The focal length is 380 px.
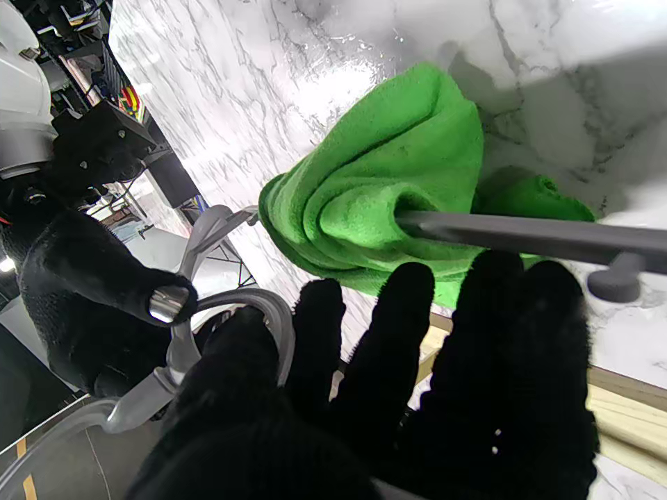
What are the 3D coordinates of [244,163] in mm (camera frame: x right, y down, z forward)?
(-127, -122, 542)

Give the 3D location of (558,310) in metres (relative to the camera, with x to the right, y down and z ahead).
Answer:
(0.057, 0.015, 0.096)

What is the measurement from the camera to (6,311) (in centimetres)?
428.0

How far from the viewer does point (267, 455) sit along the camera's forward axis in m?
0.062

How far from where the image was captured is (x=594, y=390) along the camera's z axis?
0.238 metres

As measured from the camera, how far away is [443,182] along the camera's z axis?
174 mm

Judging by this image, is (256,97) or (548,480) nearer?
(548,480)

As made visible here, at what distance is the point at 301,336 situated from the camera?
0.133 metres

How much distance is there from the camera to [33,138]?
20.3 cm

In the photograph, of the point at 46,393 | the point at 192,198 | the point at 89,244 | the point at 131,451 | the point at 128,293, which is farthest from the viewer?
the point at 46,393

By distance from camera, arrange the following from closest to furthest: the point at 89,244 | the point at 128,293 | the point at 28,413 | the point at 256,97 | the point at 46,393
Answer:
the point at 128,293
the point at 89,244
the point at 256,97
the point at 28,413
the point at 46,393

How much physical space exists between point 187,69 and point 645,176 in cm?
51.1

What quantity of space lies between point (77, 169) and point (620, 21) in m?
0.264

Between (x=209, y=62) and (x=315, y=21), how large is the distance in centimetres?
22.1

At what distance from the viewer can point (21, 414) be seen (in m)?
3.692

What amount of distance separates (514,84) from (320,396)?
0.169 meters

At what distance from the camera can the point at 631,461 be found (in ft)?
0.811

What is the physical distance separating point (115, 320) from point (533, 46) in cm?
23.5

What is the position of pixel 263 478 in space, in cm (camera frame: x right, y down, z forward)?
(-1.1, 3.7, 5.9)

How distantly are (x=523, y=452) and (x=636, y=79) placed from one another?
14.5cm

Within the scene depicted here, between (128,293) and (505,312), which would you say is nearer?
(505,312)

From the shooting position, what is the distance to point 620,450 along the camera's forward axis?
0.251 meters

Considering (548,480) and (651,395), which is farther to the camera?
(651,395)
